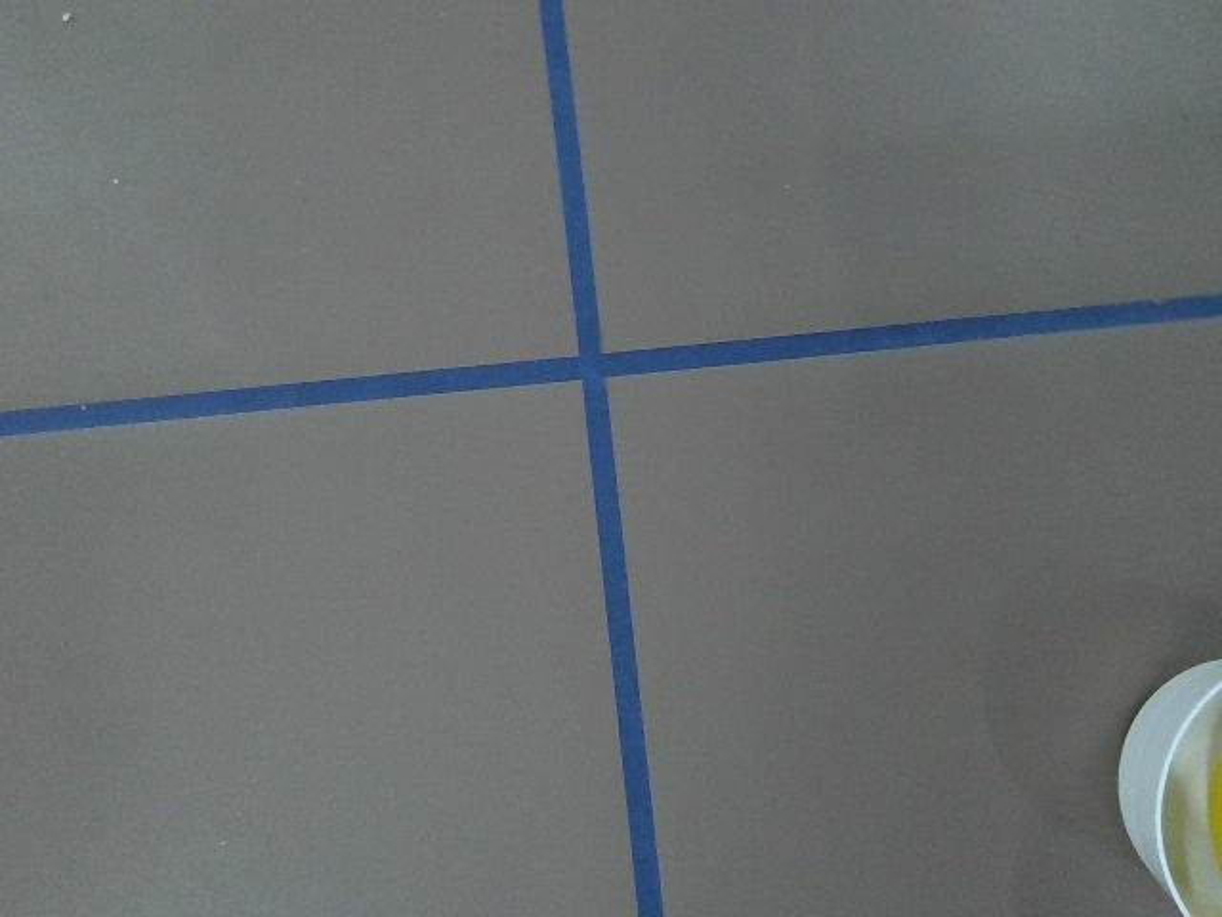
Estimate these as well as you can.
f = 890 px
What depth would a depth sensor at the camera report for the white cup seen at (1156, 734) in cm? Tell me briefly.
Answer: Roughly 32.3 centimeters.
